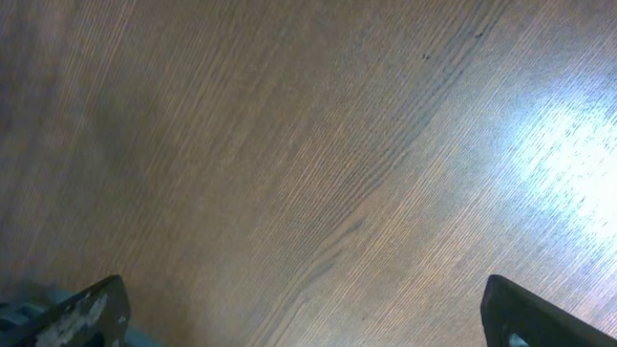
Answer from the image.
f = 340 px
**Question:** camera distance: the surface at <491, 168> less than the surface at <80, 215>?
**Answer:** Yes

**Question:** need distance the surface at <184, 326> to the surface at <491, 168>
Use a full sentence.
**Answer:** The estimated distance from the surface at <491, 168> to the surface at <184, 326> is 347 mm.

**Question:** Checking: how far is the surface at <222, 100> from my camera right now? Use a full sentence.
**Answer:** The surface at <222, 100> sits 310 mm from the camera.

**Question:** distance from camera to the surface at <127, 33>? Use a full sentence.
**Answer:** Along the camera's viewing axis, the surface at <127, 33> is 305 mm out.

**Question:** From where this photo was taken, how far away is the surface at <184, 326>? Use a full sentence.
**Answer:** The surface at <184, 326> appears at a camera distance of 365 mm.

